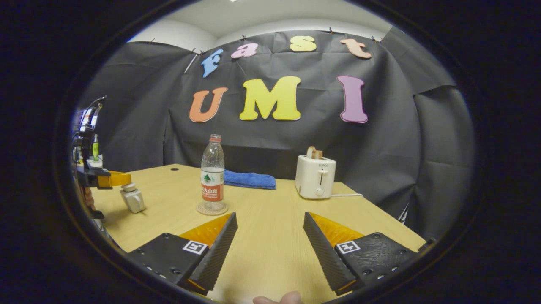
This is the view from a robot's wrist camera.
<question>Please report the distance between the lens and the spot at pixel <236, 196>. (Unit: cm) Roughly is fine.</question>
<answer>48</answer>
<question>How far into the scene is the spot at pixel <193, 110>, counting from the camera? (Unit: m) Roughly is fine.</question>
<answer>0.88</answer>
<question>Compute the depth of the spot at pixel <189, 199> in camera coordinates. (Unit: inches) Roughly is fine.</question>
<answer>15</answer>
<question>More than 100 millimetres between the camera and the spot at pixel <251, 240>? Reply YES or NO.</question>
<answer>YES</answer>
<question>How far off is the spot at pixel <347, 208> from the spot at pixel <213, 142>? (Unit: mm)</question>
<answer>487</answer>
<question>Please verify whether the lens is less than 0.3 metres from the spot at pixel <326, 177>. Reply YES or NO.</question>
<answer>NO</answer>
